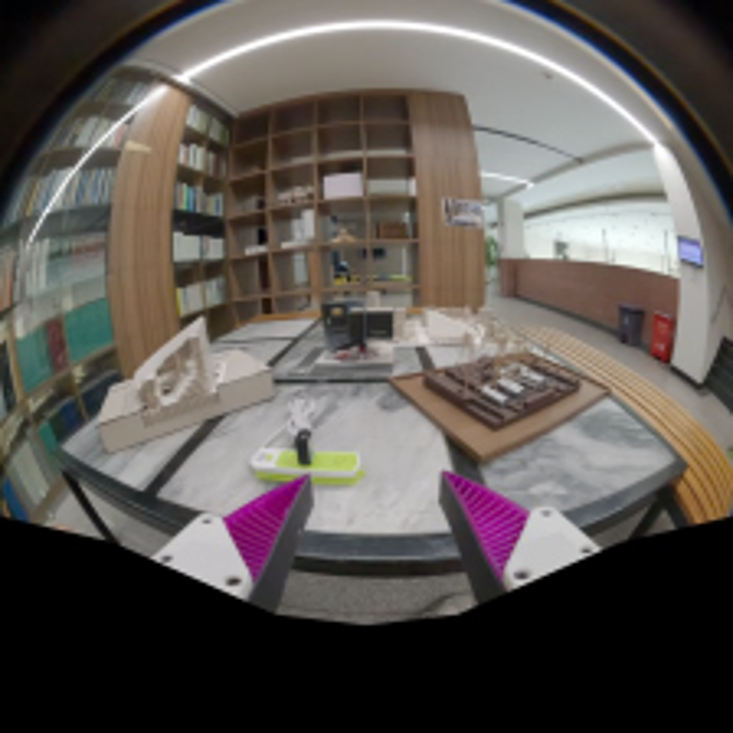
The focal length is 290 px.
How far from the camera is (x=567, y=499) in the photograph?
349mm

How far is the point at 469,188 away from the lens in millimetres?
2495

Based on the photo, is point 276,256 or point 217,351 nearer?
point 217,351

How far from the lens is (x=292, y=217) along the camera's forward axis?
3.112 m

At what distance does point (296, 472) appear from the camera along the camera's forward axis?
18.01 inches

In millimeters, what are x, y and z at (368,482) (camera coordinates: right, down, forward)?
(2, 199, 462)

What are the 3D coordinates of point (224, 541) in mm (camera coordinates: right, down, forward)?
(-53, 65, 80)

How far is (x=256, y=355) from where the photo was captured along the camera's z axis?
48.02 inches

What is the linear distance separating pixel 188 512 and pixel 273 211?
10.422ft

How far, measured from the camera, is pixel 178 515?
1.154ft

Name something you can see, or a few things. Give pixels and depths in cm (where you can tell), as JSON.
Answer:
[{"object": "window wall", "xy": [607, 237]}, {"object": "pale grey marbled table", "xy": [394, 476], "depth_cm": 47.4}, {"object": "dark wooden tray", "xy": [508, 394], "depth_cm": 64.8}, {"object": "long ceiling light strip", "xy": [394, 24]}, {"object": "yellow-green charger", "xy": [335, 463], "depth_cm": 47.3}]

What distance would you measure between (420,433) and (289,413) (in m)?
0.333

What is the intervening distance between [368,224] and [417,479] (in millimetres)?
3043

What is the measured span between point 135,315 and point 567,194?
768.5cm

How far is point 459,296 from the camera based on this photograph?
9.453 feet

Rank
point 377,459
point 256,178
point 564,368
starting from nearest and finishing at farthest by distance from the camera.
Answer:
point 377,459, point 564,368, point 256,178

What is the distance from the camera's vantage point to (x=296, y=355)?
118.7 cm

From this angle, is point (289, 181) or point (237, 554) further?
point (289, 181)
